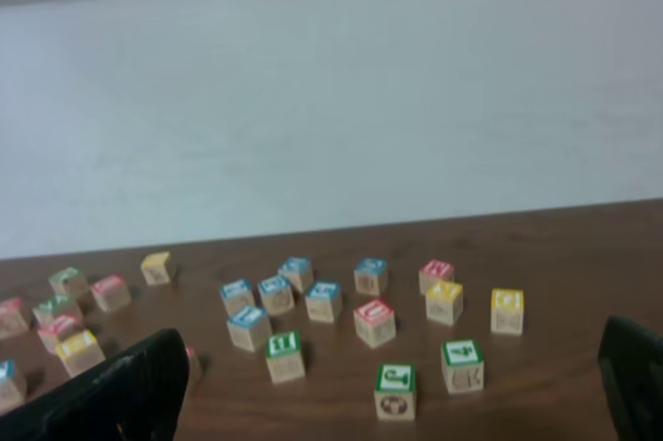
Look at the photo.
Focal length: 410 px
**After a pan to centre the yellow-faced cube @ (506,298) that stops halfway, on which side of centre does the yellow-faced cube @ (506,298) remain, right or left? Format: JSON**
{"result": "right"}

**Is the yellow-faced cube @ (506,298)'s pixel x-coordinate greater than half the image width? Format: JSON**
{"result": "yes"}

